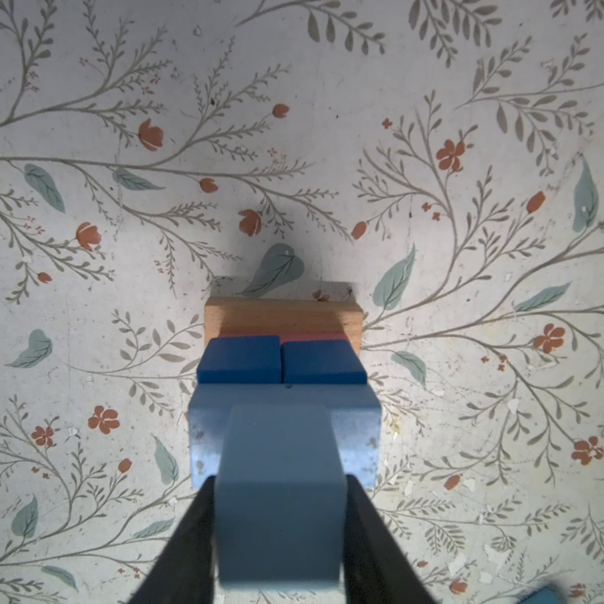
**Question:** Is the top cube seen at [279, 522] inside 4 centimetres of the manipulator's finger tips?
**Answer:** yes

